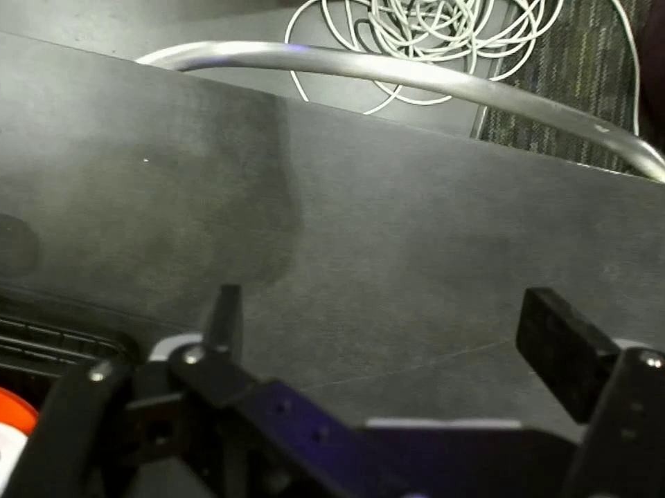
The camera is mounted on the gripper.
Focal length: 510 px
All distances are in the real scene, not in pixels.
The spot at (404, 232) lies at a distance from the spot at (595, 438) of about 346 mm.
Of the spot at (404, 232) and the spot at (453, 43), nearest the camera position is the spot at (404, 232).
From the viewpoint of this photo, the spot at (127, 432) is 104 mm away.
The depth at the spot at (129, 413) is 102 mm.
